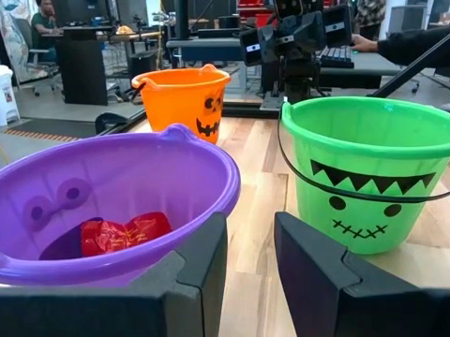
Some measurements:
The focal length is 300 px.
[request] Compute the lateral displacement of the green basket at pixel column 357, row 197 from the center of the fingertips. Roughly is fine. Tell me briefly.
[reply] 111 mm to the right, approximately.
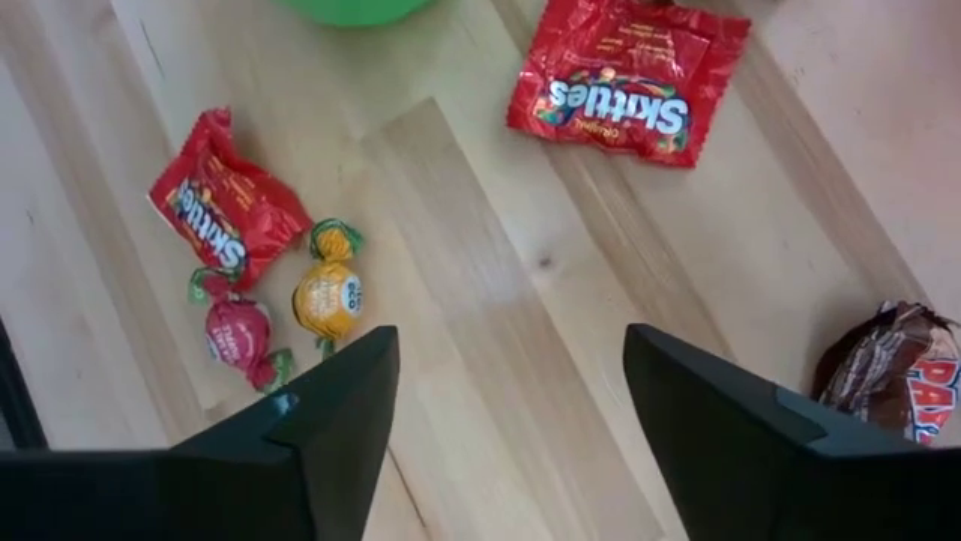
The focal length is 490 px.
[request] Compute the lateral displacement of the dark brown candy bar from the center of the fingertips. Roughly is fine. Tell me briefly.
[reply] 134 mm to the right, approximately.
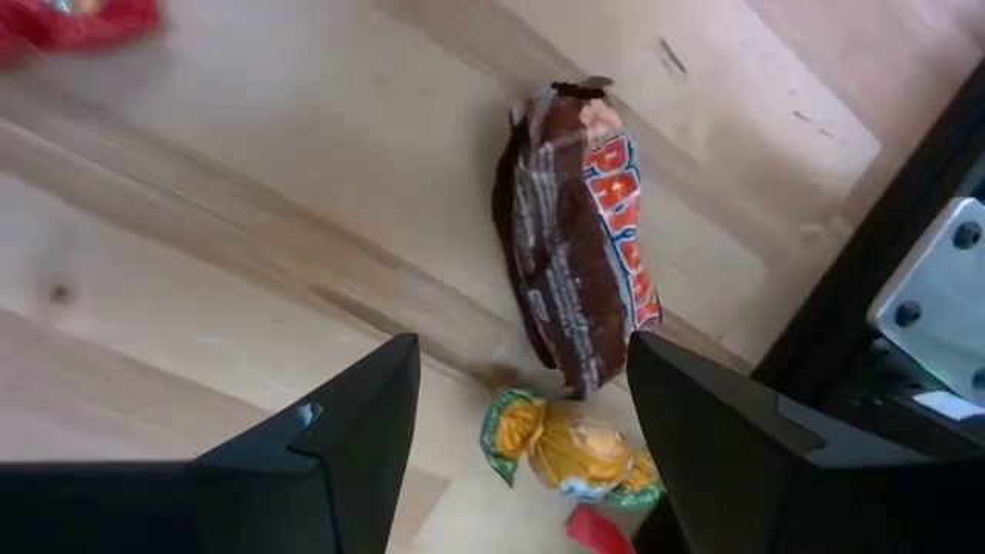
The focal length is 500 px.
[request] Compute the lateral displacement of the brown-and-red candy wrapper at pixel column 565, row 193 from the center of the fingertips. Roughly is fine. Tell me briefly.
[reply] 9 mm to the right, approximately.
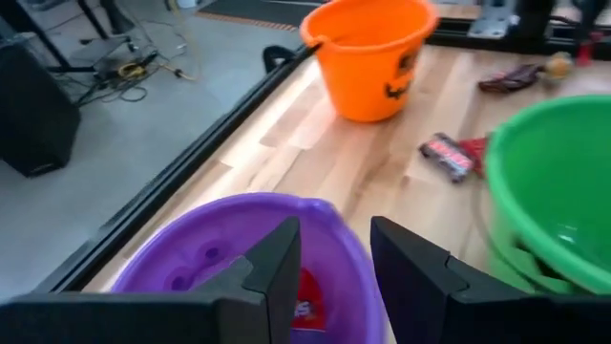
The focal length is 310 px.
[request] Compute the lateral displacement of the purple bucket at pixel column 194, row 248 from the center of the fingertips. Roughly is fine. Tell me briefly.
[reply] 96 mm to the left, approximately.
